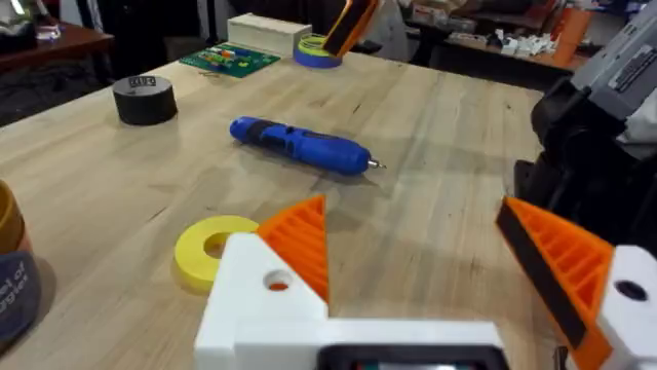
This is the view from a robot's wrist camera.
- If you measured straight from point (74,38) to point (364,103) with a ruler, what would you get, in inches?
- 40.5 inches.
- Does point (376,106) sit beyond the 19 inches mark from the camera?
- Yes.
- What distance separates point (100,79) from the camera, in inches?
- 100.6 inches.
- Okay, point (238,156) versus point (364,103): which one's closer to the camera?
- Point (238,156).
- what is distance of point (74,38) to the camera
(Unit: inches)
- 46.3 inches.
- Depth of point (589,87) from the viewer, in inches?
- 13.6 inches.
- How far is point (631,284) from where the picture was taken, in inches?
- 5.5 inches.
